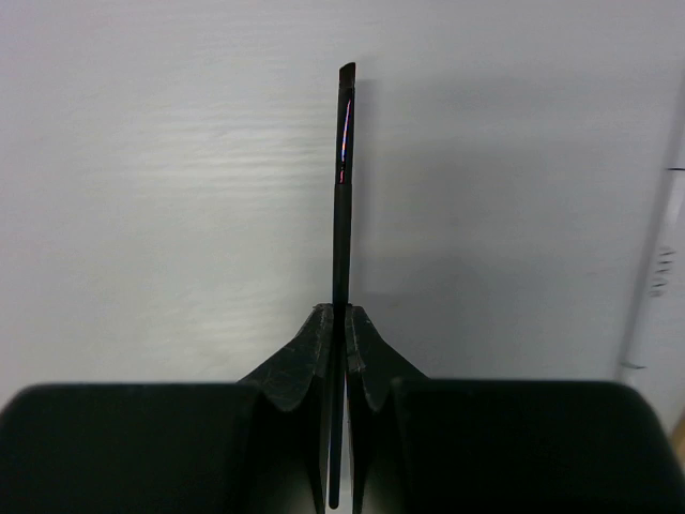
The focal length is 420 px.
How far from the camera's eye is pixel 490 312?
159 millimetres

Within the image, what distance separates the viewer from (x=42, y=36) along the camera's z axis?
148mm

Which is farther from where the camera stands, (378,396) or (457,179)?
(457,179)

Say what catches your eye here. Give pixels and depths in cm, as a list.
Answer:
- thin black brush [339, 183]: 15.1 cm
- pale stick [661, 268]: 15.3 cm

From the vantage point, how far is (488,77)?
0.474 feet

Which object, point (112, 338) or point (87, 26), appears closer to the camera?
point (87, 26)

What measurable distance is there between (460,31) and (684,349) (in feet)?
0.474

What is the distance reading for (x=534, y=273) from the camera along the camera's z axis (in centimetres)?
15.6

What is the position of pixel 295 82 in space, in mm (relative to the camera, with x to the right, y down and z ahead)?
(-15, -60, 147)

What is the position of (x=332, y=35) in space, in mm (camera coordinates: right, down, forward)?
(-2, -75, 144)

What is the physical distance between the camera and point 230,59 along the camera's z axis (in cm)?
14.7

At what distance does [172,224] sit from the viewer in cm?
15.8

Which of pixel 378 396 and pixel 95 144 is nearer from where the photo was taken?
pixel 378 396

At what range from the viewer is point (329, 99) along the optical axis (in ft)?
0.485

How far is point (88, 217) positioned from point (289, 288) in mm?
81

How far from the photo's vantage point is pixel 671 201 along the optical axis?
5.87 inches

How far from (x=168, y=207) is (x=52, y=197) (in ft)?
0.147

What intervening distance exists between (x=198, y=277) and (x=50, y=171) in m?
0.067
